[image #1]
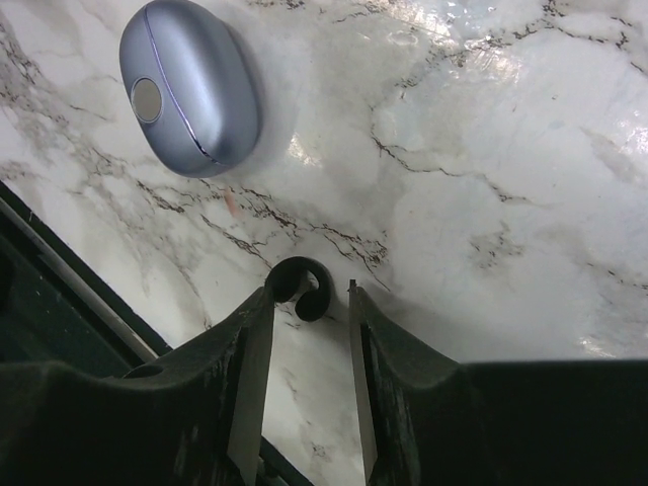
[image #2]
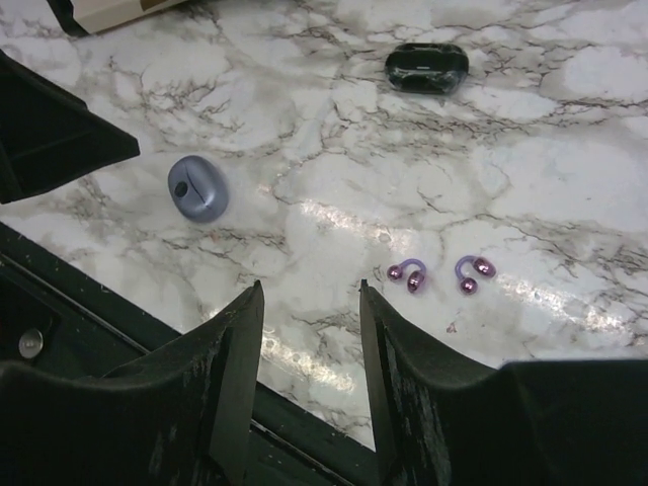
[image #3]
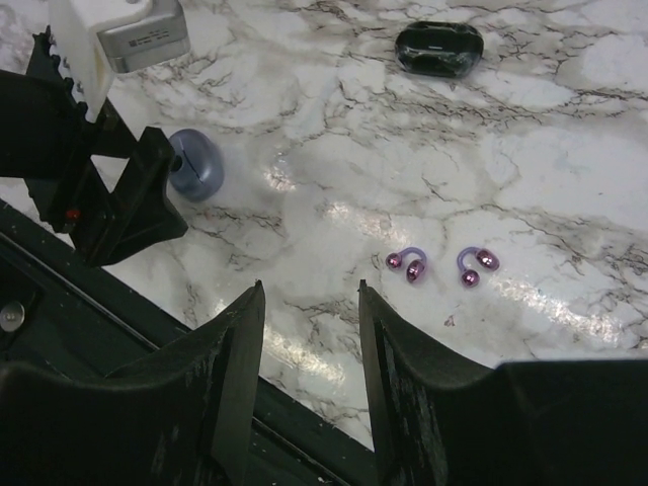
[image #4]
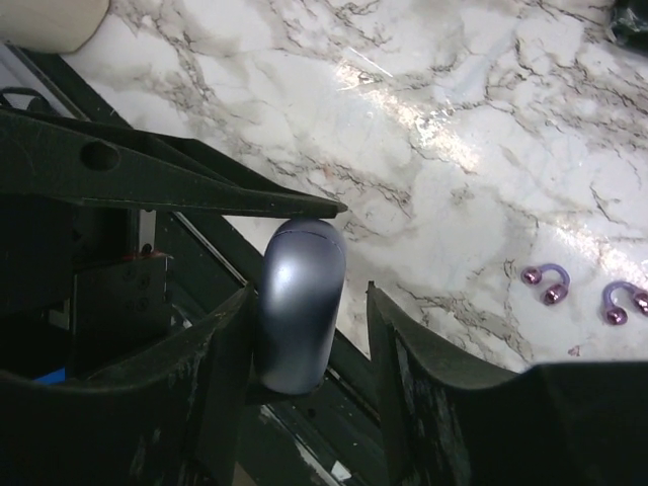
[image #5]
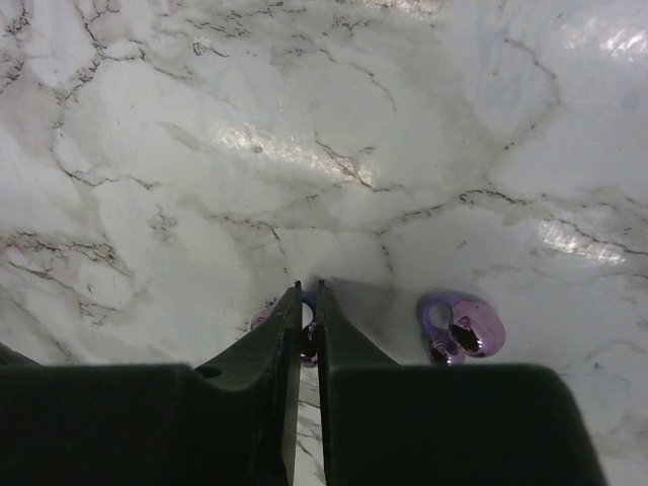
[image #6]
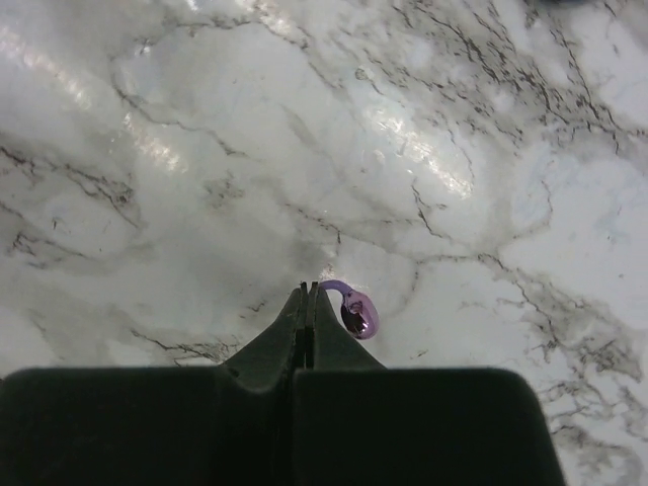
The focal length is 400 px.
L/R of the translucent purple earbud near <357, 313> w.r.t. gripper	right
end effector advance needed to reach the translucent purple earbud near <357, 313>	1.3 centimeters
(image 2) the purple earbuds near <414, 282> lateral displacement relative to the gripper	7.2 centimeters right
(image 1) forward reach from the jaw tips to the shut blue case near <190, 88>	4.7 centimeters
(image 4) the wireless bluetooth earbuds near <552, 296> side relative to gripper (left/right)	right
